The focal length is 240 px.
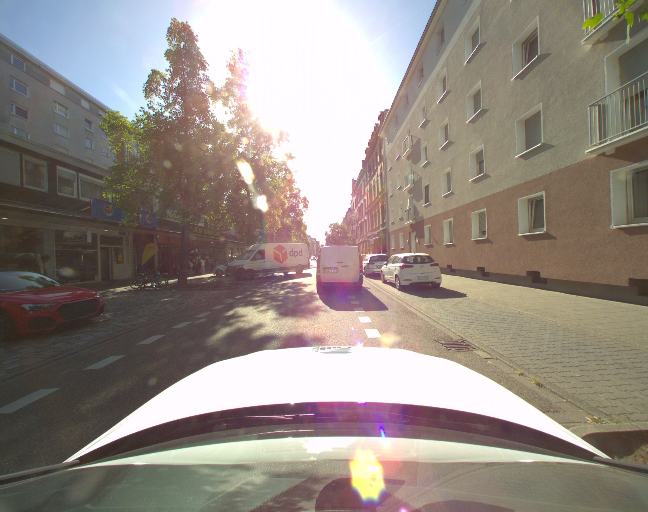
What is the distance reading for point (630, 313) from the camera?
4968mm

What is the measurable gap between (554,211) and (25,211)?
62.9 ft

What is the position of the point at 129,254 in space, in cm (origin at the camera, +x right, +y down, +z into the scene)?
(-1418, 0, 1726)

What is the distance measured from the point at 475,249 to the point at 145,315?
13328 mm

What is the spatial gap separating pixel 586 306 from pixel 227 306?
9592 millimetres

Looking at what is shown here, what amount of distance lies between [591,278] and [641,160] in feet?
9.67

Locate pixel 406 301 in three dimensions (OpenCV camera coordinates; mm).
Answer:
(2492, 1465, 7727)

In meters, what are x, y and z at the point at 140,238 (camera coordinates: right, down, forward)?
(-14.84, -1.27, 19.13)

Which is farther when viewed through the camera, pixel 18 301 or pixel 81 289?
pixel 81 289

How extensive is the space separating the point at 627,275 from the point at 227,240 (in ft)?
118

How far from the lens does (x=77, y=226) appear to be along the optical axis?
13.4 m

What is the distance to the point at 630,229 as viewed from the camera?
5.66 m

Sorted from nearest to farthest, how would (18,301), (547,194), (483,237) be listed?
(18,301) < (547,194) < (483,237)

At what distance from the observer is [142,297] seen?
10265 millimetres

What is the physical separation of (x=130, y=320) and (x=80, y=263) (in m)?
15.7

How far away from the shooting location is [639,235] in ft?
18.0

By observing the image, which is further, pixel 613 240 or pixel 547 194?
pixel 547 194

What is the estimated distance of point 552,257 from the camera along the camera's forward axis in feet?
25.0

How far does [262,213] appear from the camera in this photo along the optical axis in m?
20.5

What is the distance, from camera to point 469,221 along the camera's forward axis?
1197 cm

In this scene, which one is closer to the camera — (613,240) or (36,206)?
(613,240)

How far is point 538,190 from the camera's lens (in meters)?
8.06

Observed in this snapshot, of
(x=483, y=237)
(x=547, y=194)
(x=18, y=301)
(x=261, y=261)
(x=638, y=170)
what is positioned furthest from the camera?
(x=261, y=261)
